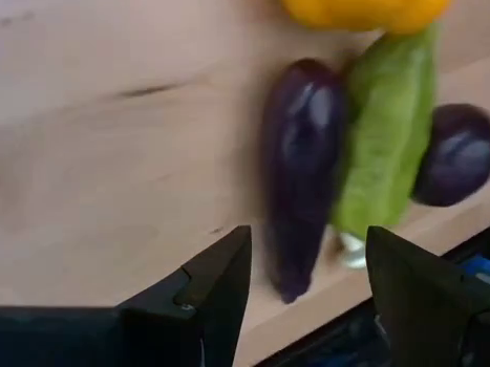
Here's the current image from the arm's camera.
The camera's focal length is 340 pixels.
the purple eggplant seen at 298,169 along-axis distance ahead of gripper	63mm.
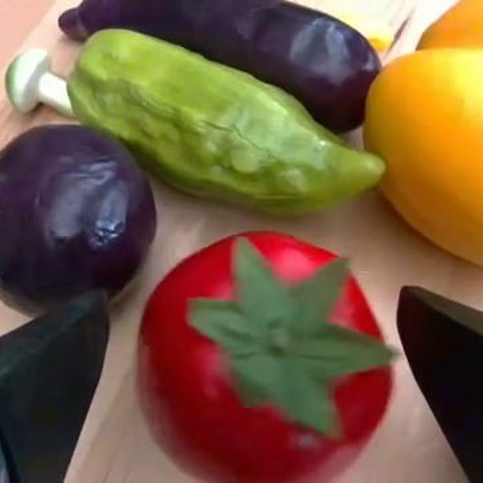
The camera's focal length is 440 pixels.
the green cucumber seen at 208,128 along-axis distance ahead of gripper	54mm.
